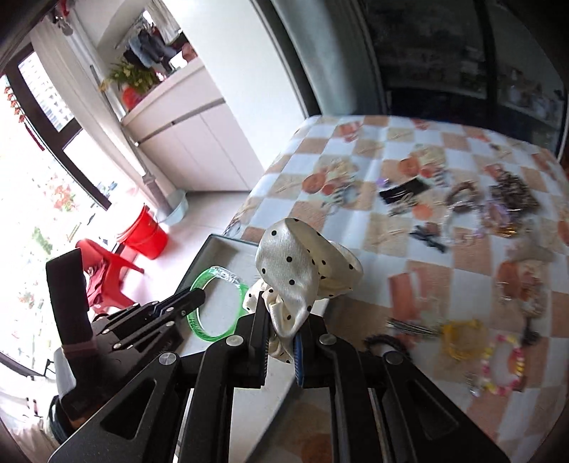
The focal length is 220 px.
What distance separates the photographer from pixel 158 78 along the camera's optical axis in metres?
1.095

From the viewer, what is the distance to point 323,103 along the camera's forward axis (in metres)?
0.485

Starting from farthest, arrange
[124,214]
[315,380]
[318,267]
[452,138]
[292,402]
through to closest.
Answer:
[124,214] → [452,138] → [292,402] → [318,267] → [315,380]

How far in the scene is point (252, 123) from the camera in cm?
66.6

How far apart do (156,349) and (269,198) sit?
0.310 meters

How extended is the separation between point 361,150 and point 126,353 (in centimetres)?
46.2

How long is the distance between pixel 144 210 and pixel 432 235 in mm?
1545

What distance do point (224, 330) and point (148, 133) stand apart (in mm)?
1442

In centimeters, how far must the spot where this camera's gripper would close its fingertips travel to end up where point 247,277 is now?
17.9

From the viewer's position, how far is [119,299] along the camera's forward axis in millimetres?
1087

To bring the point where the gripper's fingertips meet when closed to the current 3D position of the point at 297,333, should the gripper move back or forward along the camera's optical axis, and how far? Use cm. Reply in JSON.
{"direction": "back", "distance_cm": 4.5}

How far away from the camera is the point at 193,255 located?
1287 millimetres

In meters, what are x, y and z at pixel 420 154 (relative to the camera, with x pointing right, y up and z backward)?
(0.263, 0.165, -0.319)

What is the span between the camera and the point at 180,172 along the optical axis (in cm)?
140.6

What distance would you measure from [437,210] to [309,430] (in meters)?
0.324

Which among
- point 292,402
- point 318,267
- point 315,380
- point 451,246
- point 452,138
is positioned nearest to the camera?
point 315,380

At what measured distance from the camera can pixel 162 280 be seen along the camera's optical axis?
1274 mm

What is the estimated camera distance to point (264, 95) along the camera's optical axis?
547 mm

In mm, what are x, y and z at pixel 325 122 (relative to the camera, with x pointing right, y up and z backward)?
(120, 306, -487)

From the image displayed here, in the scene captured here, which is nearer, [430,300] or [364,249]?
[430,300]

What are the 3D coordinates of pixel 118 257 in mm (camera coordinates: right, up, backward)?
(-1100, -99, -1213)

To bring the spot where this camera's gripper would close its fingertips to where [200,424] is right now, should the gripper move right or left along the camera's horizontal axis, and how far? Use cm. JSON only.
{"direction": "left", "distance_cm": 2.1}

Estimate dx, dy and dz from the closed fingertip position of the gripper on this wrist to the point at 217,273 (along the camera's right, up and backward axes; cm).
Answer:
(-6.5, 0.5, -9.2)

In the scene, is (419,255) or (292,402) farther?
(419,255)

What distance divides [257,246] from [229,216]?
109.2 centimetres

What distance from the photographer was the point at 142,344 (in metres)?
0.132

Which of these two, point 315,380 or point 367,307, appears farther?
point 367,307
